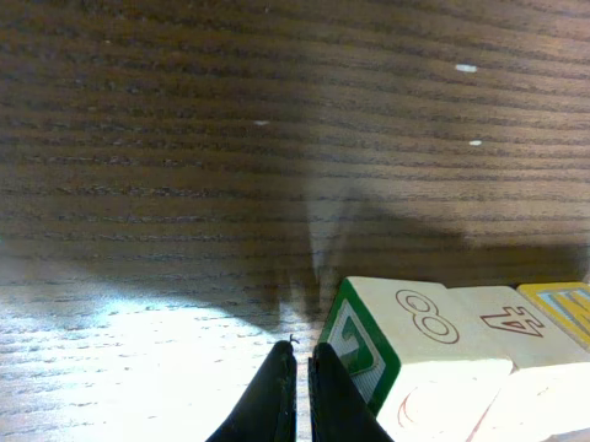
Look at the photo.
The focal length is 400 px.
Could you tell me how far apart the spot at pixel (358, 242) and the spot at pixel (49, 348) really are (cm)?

about 7.3 cm

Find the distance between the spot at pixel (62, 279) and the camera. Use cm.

about 8.1 cm

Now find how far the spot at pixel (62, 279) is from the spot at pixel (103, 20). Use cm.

about 5.0 cm

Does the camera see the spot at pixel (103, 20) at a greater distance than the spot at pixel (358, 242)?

no

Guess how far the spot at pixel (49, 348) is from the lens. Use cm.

about 8.8 cm

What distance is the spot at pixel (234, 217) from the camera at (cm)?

about 8.5 cm

